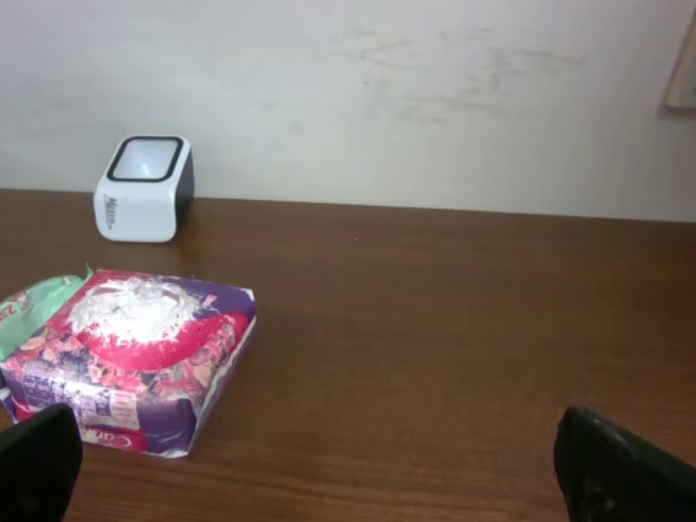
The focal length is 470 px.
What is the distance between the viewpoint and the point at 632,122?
567 mm

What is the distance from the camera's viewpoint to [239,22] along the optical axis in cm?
52.8

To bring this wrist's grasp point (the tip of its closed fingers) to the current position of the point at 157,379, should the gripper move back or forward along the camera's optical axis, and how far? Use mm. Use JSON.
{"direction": "forward", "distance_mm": 167}

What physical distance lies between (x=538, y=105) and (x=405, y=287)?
282mm

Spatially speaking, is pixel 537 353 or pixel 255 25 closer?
pixel 537 353

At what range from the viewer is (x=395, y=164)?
23.82 inches

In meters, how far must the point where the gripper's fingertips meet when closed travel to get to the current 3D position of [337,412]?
0.236

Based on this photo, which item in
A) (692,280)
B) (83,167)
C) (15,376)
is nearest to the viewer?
(15,376)

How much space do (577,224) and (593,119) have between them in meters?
0.128

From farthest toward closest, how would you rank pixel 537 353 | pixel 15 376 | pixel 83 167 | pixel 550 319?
pixel 83 167 > pixel 550 319 > pixel 537 353 > pixel 15 376

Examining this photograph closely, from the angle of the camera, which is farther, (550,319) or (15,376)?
(550,319)

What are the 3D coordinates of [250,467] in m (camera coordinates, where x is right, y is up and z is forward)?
(-0.059, -0.124, 0.278)

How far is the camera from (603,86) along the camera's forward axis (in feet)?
1.801

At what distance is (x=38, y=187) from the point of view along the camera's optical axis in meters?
0.635

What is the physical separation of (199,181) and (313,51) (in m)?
0.227

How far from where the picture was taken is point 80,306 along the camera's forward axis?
0.988ft

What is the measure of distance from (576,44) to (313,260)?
1.214ft

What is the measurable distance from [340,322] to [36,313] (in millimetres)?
236

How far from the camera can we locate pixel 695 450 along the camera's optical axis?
31.7cm

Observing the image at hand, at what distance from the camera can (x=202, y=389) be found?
0.268m

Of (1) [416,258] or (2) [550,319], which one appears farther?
(1) [416,258]

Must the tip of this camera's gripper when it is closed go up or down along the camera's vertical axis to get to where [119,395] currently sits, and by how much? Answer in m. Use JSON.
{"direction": "down", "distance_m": 0.041}

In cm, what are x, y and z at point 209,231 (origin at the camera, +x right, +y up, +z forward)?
(-16.5, 3.5, 54.7)

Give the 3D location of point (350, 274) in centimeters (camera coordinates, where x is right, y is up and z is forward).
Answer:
(0.1, -1.4, 47.8)

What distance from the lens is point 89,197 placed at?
0.617 meters

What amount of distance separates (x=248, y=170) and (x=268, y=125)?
6.7 cm

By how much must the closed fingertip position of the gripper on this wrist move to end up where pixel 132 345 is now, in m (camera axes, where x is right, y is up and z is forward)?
(-0.123, -0.017, 0.181)
